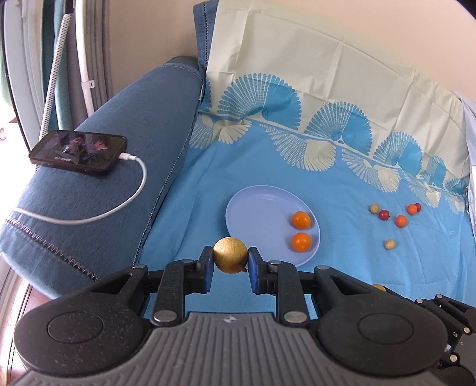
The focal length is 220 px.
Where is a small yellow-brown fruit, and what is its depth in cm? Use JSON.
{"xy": [230, 252], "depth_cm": 12.9}
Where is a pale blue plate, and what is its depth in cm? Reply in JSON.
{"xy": [258, 215], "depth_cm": 43.3}
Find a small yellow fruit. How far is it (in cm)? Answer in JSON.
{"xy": [374, 208], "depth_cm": 50.4}
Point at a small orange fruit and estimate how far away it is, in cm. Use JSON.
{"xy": [301, 241], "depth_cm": 38.5}
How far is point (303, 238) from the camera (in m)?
0.388
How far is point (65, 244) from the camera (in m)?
0.177
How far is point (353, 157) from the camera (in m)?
0.653
